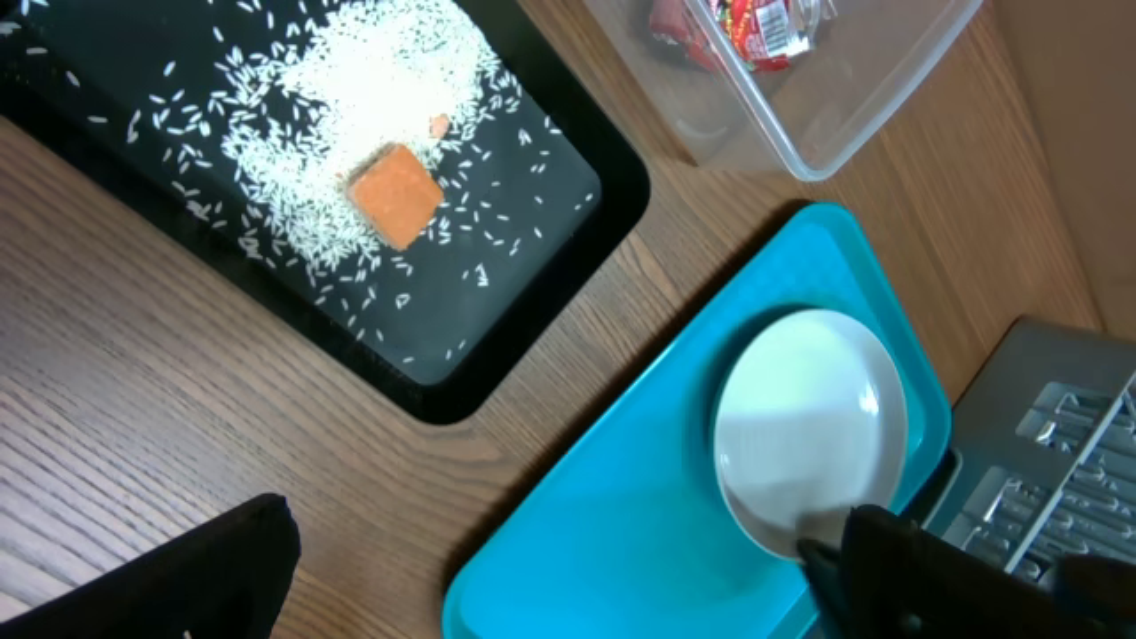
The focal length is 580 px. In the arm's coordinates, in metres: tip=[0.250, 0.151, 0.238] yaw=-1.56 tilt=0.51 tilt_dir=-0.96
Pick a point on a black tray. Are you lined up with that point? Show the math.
Black tray: at (439, 384)
Where the gripper would land: (380, 308)
Offset right in the picture ≈ 0.031 m
Offset up in the picture ≈ -0.046 m
Picture right, in the arm's axes = (cos(yaw), sin(yaw)) = (cos(-1.56), sin(-1.56)) = (0.011, -1.000)
Picture up, in the arm's axes = (-sin(yaw), cos(yaw)) = (1.000, 0.011)
Move = offset right · picture right + offset up · picture up = 0.031 · (0.011, -1.000) + (-0.046) · (1.000, 0.011) = (-0.046, -0.032) m
New position = tip + move = (0.250, 0.151) + (-0.046, -0.032) = (0.204, 0.119) m
Length of the move = √((-0.046)² + (-0.032)²) = 0.056 m
Lined up (within 0.02 m)? 0.056 ≥ 0.02, so no
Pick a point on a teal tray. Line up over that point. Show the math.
Teal tray: at (622, 558)
Where the gripper would land: (380, 308)
Offset right in the picture ≈ 0.158 m
Offset up in the picture ≈ -0.192 m
Picture right, in the arm's axes = (cos(yaw), sin(yaw)) = (cos(-1.56), sin(-1.56)) = (0.011, -1.000)
Picture up, in the arm's axes = (-sin(yaw), cos(yaw)) = (1.000, 0.011)
Move = offset right · picture right + offset up · picture up = 0.158 · (0.011, -1.000) + (-0.192) · (1.000, 0.011) = (-0.190, -0.160) m
New position = tip + move = (0.250, 0.151) + (-0.190, -0.160) = (0.060, -0.009) m
Length of the move = √((-0.190)² + (-0.160)²) = 0.248 m
Lined up before the move (within 0.02 m)? 0.248 ≥ 0.02, so no
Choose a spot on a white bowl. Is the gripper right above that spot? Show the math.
White bowl: at (810, 418)
Where the gripper would land: (380, 308)
Offset right in the picture ≈ 0.323 m
Offset up in the picture ≈ -0.106 m
Picture right, in the arm's axes = (cos(yaw), sin(yaw)) = (cos(-1.56), sin(-1.56)) = (0.011, -1.000)
Picture up, in the arm's axes = (-sin(yaw), cos(yaw)) = (1.000, 0.011)
Move = offset right · picture right + offset up · picture up = 0.323 · (0.011, -1.000) + (-0.106) · (1.000, 0.011) = (-0.102, -0.324) m
New position = tip + move = (0.250, 0.151) + (-0.102, -0.324) = (0.148, -0.173) m
Length of the move = √((-0.102)² + (-0.324)²) = 0.340 m
Lined up (within 0.02 m)? 0.340 ≥ 0.02, so no
